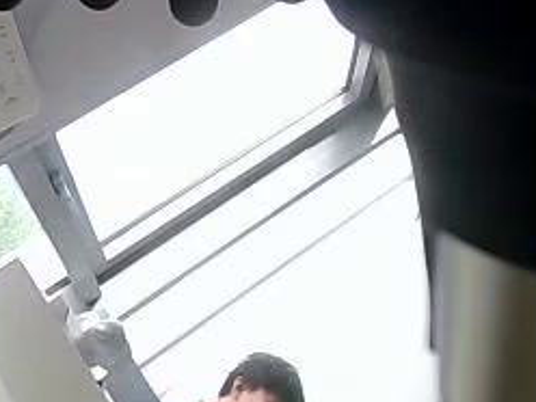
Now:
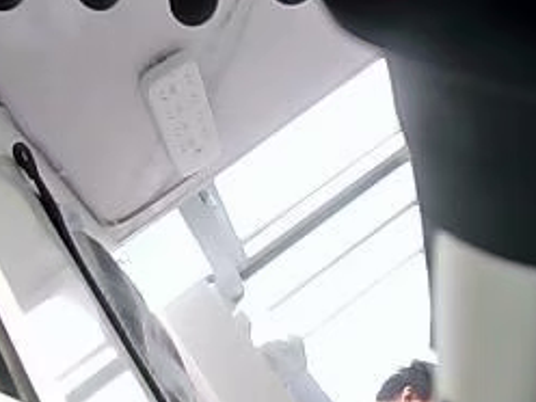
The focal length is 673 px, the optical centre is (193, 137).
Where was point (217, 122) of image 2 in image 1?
[34, 67]
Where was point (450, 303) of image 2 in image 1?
on the gripper
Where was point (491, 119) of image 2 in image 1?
on the gripper
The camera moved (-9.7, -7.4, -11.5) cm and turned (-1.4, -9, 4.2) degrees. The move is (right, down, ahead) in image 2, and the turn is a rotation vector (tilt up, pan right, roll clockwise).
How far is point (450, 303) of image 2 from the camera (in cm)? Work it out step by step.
In image 1: it moves with the camera, so can't triangulate
Depth ≈ 8.0 cm
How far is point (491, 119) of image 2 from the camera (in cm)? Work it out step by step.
In image 1: it moves with the camera, so can't triangulate
Depth ≈ 6.6 cm
